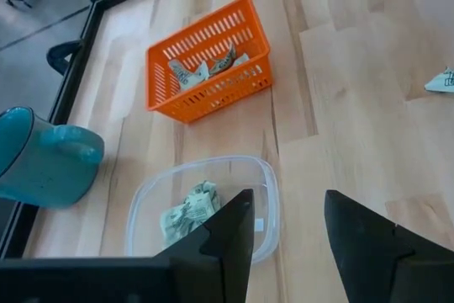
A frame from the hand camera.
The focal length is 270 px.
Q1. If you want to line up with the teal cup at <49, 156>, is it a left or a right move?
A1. left

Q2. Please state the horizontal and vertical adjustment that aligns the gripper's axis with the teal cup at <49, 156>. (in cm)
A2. left by 26.0; down by 5.2

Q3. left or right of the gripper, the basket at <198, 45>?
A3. left

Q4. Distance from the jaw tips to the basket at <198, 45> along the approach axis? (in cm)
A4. 29.3

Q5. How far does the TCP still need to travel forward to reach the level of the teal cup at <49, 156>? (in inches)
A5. 7.6

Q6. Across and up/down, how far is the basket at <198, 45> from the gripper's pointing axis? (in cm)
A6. left by 10.0; up by 6.9

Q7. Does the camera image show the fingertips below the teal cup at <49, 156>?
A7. yes

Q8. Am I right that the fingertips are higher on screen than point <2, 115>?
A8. no

